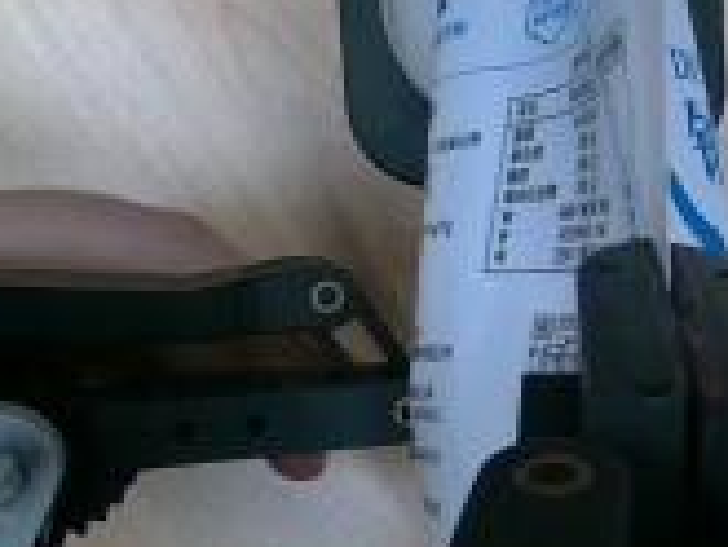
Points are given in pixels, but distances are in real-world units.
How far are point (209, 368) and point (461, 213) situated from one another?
46mm

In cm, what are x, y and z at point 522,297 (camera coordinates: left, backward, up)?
(-2.3, -13.7, -0.3)

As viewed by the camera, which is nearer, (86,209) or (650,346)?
(650,346)

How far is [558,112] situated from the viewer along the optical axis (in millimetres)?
132

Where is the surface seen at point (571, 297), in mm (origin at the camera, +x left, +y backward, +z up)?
(-28, -126, -3)

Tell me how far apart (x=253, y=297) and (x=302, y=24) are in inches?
5.83

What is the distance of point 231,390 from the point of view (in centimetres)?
14.8

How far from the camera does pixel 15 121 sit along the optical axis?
29.1cm

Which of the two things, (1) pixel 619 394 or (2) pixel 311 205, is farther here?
(2) pixel 311 205

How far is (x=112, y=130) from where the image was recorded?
28.6 cm

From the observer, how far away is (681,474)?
77 mm

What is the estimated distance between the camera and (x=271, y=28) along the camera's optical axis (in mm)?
275

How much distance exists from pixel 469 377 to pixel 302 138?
14.9 centimetres

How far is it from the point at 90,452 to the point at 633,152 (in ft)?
0.283

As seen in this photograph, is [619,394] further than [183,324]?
No

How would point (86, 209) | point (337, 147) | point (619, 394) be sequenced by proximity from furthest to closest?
point (337, 147) > point (86, 209) > point (619, 394)

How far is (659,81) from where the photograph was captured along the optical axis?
0.359 ft

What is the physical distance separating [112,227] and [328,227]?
102 mm

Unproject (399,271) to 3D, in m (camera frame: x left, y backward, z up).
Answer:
(-0.011, -0.273, 0.001)

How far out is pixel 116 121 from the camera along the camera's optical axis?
285mm

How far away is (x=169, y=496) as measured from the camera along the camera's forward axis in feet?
0.949

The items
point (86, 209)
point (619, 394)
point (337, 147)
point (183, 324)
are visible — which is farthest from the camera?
point (337, 147)
